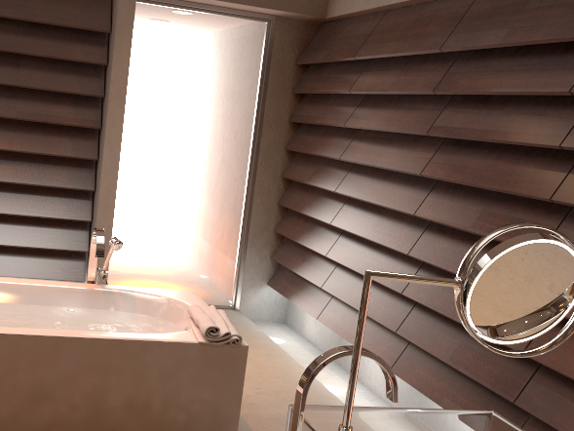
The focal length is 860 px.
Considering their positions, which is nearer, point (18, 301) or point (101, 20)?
point (18, 301)

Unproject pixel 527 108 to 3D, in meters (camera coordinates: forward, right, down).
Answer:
(3.47, 0.94, -0.41)

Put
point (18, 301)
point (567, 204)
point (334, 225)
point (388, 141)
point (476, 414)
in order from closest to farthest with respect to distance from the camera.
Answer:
point (476, 414) < point (567, 204) < point (18, 301) < point (388, 141) < point (334, 225)

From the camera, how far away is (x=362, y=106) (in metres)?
4.92

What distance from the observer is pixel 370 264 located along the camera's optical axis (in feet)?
14.9

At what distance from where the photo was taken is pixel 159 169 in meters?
5.68

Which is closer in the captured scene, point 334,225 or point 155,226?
point 334,225

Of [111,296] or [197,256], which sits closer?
[111,296]

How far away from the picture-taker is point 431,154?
4.10m

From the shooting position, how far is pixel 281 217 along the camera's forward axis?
19.6 feet

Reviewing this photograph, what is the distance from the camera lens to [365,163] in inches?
183

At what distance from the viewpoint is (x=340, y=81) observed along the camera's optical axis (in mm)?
5177

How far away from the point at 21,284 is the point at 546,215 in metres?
2.12

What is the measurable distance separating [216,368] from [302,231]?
2.55 meters

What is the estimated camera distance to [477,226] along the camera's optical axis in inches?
142

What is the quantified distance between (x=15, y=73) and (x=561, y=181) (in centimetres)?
323

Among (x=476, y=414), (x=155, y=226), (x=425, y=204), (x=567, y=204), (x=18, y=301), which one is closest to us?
(x=476, y=414)

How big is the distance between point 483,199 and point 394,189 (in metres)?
0.78

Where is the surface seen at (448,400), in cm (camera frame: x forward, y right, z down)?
(368, 68, 78)

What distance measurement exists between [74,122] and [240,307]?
1.75 metres

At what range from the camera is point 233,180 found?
5859mm

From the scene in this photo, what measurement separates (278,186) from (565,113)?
9.57 feet

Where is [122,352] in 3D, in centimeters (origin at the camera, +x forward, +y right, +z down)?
(294, -57, 47)
